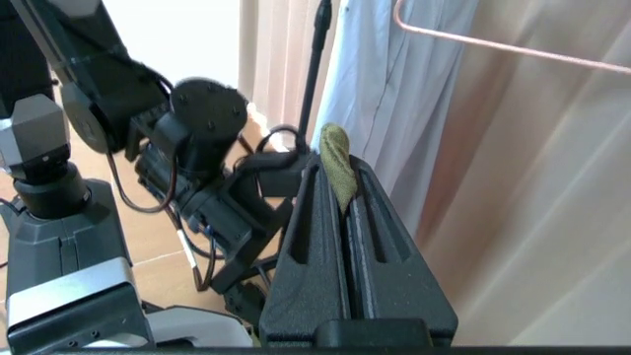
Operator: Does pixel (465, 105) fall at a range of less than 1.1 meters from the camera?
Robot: yes
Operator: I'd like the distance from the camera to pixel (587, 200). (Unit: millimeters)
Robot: 486
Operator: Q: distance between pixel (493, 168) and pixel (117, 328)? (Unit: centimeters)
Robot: 65.8
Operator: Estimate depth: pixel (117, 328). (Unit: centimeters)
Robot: 41.4
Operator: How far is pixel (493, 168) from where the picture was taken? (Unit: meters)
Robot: 0.590
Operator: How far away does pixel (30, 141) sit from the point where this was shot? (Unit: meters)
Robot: 0.423
